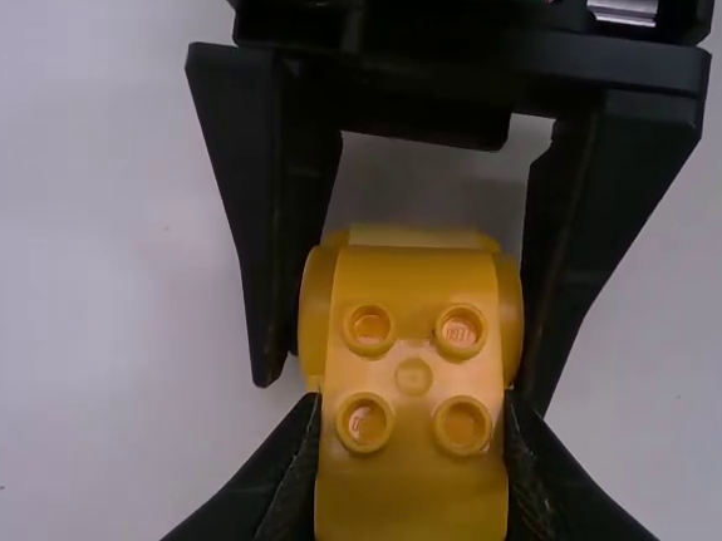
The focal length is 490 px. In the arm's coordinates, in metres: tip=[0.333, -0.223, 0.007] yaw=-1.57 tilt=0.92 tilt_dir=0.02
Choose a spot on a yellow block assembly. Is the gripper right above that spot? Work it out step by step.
Yellow block assembly: pixel (413, 367)
Where the gripper would land: (402, 422)
Gap right in the picture ≈ 0.002 m
Gap up in the picture ≈ 0.008 m
Picture right, in the arm's axes = (cos(yaw), sin(yaw)) = (cos(-1.57), sin(-1.57)) = (0.001, -1.000)
Picture up, in the arm's axes = (-sin(yaw), cos(yaw)) = (1.000, 0.001)
Move = gap right × picture right + gap up × picture up = 0.002 × (0.001, -1.000) + 0.008 × (1.000, 0.001) = (0.008, -0.002) m
Target = tip + move = (0.333, -0.223) + (0.008, -0.002) = (0.341, -0.225) m
Length of the move = √(0.008² + (-0.002)²) = 0.008 m
Lined up (within 0.02 m)? 0.008 < 0.02, so yes
